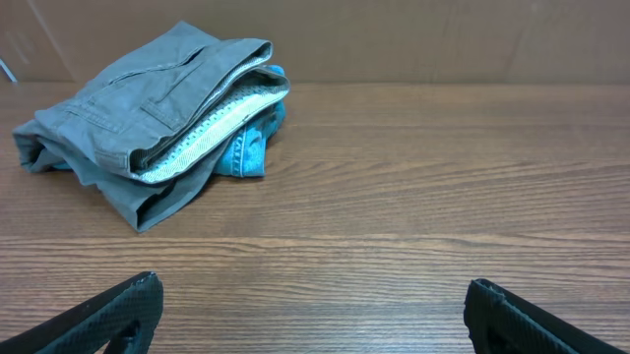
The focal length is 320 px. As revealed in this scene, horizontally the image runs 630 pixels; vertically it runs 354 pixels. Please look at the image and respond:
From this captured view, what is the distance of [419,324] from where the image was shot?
0.248 metres

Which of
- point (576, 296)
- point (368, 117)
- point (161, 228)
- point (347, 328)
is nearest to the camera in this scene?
point (347, 328)

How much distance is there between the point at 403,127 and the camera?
482 mm

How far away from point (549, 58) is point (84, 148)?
752mm

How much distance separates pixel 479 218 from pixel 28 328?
410mm

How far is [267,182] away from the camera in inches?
14.91

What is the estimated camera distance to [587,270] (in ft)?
0.941

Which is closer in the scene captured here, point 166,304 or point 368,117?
point 166,304

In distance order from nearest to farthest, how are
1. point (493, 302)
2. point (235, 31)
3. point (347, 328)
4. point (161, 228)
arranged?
point (493, 302), point (347, 328), point (161, 228), point (235, 31)

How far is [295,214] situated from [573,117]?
19.47 inches

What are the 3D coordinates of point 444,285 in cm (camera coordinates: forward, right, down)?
(27.5, 11.0, 9.3)

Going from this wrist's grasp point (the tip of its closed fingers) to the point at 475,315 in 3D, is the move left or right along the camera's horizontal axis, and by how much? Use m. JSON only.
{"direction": "right", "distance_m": 0.046}

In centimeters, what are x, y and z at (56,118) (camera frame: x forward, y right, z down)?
(31.8, -26.1, -6.0)

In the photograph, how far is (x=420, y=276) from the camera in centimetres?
28.1

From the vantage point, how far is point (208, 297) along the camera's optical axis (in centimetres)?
26.3

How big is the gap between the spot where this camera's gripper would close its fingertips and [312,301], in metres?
0.180

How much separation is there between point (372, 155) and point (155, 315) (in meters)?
0.360

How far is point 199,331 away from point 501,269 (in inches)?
10.34

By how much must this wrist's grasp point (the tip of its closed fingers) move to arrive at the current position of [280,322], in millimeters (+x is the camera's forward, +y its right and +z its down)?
(153, -27, 79)

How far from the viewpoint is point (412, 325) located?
0.810ft

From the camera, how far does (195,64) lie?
0.358 meters

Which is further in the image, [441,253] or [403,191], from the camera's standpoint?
[403,191]

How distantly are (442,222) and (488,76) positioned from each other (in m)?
0.426

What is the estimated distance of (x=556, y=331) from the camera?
0.206 ft

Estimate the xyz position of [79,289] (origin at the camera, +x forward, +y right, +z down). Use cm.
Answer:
(26.6, -19.9, 9.4)

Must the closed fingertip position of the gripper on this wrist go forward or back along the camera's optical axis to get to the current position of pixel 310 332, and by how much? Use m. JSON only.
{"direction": "forward", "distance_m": 0.147}

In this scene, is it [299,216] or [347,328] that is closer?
[347,328]
